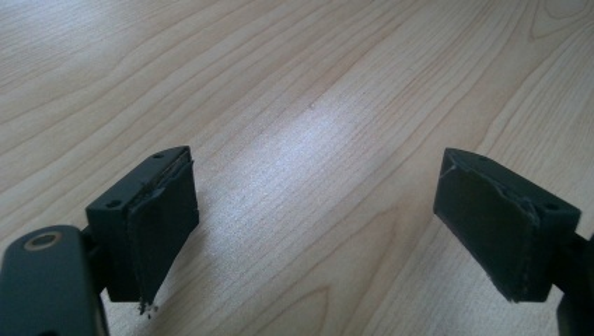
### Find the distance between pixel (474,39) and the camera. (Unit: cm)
about 16.5cm

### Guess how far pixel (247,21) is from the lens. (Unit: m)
about 0.151m

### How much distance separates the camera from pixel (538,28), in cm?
about 17.6cm

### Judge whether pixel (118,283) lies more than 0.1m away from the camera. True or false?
false

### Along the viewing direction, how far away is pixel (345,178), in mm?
about 119mm

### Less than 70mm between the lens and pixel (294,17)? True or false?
false

